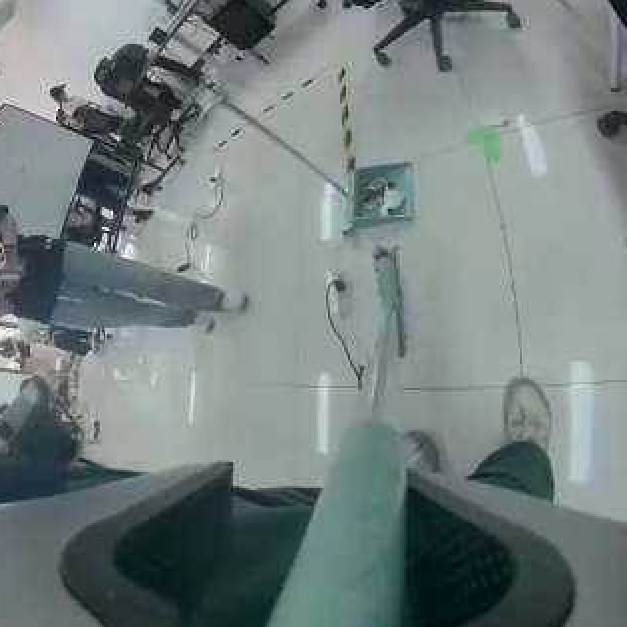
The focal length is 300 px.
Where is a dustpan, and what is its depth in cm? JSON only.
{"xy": [383, 192], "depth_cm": 105.6}
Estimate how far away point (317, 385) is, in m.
1.15
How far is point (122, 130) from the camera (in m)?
2.62
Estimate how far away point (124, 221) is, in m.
3.37
